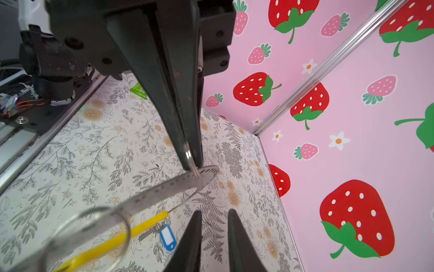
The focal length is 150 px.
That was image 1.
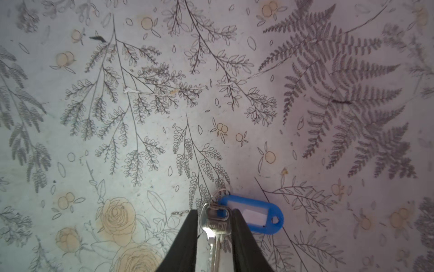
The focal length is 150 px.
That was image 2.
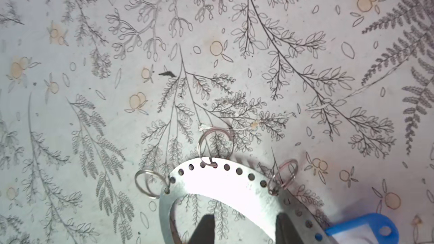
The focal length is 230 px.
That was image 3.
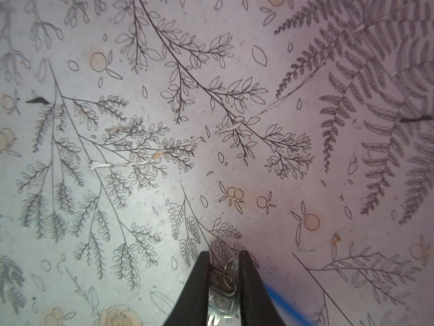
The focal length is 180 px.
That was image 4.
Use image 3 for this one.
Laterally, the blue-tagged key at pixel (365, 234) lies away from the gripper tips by 7cm right.
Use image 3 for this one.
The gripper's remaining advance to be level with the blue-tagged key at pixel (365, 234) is 2cm.
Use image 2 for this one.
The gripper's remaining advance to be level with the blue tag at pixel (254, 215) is 1cm.
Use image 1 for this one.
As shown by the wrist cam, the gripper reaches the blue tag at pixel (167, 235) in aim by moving down.
